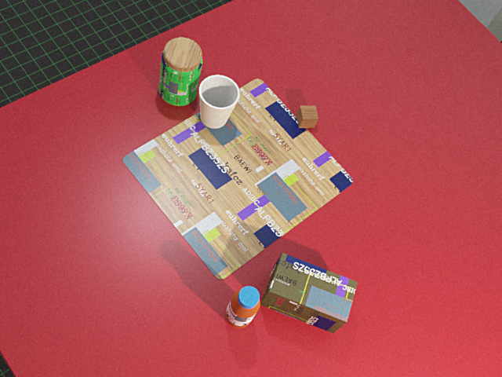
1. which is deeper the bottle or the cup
the cup
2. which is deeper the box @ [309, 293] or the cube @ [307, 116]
the cube
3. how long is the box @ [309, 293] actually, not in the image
13.0 cm
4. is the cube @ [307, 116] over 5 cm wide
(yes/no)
no
